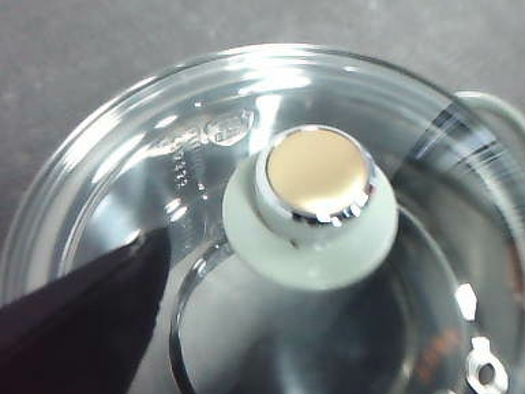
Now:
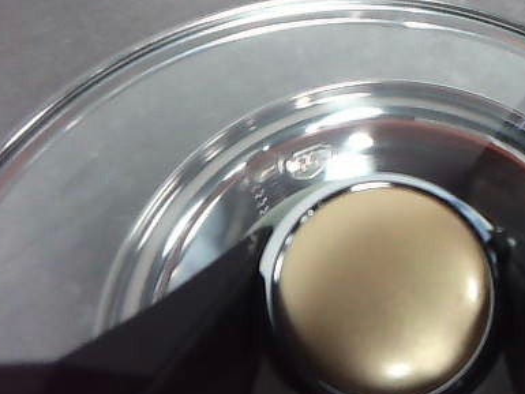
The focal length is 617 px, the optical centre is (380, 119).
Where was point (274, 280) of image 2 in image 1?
moved
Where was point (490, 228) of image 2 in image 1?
moved
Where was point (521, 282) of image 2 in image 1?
on the gripper
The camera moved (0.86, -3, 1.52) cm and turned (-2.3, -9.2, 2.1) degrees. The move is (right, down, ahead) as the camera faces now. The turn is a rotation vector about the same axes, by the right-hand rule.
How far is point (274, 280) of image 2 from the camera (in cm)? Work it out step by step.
Same point in image 1: it moved, so can't triangulate
Estimated depth ≈ 10.9 cm
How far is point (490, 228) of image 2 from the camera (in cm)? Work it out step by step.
Same point in image 1: it moved, so can't triangulate
Estimated depth ≈ 12.6 cm
